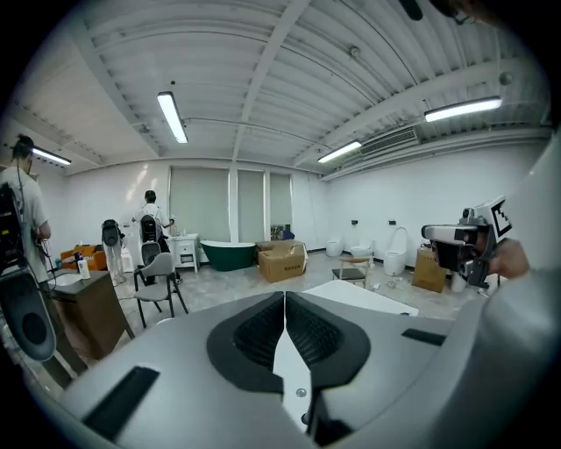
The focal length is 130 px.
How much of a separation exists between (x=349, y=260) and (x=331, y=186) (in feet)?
12.174

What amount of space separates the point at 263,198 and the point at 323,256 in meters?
2.541

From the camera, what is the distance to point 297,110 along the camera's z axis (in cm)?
178.0

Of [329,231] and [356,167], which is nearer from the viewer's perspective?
[356,167]

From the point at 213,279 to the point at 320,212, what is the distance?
12.415 feet

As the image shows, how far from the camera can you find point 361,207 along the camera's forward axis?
139.51 inches

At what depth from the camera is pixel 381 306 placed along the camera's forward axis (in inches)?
29.61

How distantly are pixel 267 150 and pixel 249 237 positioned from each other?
7.957 feet

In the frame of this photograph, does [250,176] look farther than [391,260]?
Yes

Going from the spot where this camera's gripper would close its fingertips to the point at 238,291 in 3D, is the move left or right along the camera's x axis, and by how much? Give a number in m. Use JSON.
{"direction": "left", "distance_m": 0.750}

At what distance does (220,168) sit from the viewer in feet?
10.796

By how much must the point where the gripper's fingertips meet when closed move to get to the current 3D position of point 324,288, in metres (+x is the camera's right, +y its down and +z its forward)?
(0.361, 0.514, 0.987)

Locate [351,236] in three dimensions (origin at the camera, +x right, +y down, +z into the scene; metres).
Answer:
(2.141, 0.328, 3.884)

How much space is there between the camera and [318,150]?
8.262 ft

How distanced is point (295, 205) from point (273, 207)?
0.723 metres

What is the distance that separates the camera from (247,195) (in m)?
3.650

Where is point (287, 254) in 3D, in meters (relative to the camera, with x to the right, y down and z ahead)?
(0.064, 0.545, 2.457)

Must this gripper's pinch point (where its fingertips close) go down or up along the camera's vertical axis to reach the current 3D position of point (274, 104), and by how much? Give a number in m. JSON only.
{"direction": "up", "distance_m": 1.944}

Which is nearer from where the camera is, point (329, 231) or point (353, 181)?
point (353, 181)

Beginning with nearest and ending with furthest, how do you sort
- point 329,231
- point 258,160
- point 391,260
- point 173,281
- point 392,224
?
point 173,281, point 391,260, point 392,224, point 258,160, point 329,231

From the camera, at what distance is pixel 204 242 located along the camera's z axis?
2.811 m

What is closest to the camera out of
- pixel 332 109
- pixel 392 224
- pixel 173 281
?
pixel 173 281

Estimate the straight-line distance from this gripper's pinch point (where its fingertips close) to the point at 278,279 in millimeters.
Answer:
2467

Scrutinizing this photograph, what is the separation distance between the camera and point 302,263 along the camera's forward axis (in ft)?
8.574

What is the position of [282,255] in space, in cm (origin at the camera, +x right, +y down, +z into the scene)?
(-1.8, 56.7, 248.1)

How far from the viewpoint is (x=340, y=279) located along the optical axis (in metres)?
1.497

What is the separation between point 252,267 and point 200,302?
155.3 centimetres
